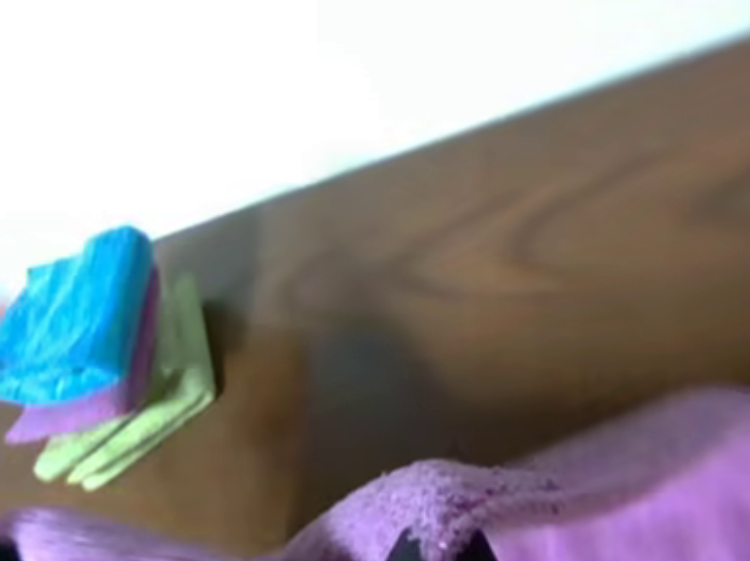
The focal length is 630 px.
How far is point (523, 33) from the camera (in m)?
0.378
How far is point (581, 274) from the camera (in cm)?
33.2
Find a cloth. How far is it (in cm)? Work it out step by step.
Pixel: (55, 358)
Endpoints: (12, 400), (147, 240)
Span in the image = √((147 − 12)² + (400 − 240)²) = 209 px
Actual span ≈ 15.8 cm
Distance from the camera = focal length × actual span ÷ span in the image = 630 × 15.8 ÷ 209 = 47.6 cm
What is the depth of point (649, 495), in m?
0.255
